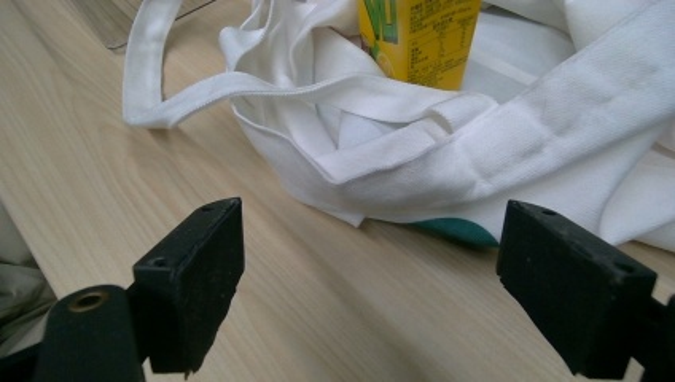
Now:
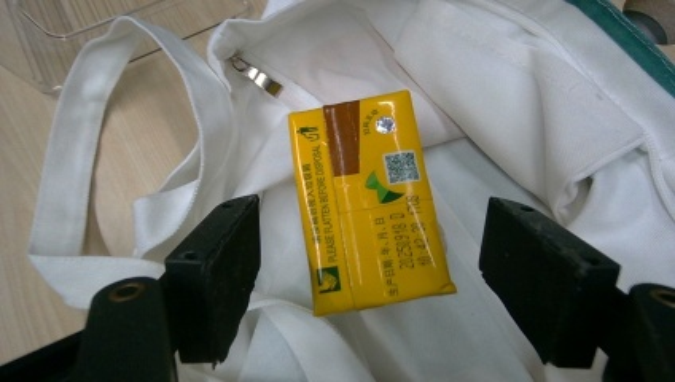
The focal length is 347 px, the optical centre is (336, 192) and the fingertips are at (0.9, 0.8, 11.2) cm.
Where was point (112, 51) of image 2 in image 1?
[167, 0]
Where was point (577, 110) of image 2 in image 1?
out of view
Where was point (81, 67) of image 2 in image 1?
[145, 12]
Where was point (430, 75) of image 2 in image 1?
out of view
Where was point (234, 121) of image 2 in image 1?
out of view
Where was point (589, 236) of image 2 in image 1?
out of view
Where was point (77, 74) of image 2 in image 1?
[141, 17]
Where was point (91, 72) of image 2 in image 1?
[152, 16]
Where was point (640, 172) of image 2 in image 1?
out of view
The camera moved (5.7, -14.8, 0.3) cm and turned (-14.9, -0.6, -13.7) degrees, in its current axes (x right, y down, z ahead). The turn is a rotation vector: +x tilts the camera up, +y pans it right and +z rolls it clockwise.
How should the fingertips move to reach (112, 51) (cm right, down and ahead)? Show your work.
Same point in image 1: (167, 0)
Lens distortion: small
Without the rotation = (167, 0) rotated by (14.9, 0.6, 13.7) degrees = (207, -186)
Shift in y = -186 - 51 = -237 px
Pixels from centre = -186 - 192 = -378 px
Depth = (focal length * move down - pixels from centre * move ahead) / shift = (347 * (-14.8) - (-378) * 0.3) / (-237) = (-5135.6 - (-113.4)) / (-237) = -5022.2 / (-237) = 21.2 cm
Right of the camera ~ -13.9 cm
Down from the camera ~ -8.7 cm
Offset = (right, down, depth) - fingertips = (-13.9, -8.7, 21.2) - (0.9, 0.8, 11.2) = (-14.8, -9.5, 10.0) cm
If I closed now, would that point be between the fingertips? no
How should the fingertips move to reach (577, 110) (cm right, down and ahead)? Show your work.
Same point in image 1: out of view, so can't triangulate
Estimated depth ~ 16.6 cm
Right of the camera ~ 11.7 cm
Down from the camera ~ -4.0 cm
Offset = (right, down, depth) - fingertips = (11.7, -4.0, 16.6) - (0.9, 0.8, 11.2) = (10.8, -4.8, 5.4) cm
If I closed now, would that point be between the fingertips? no
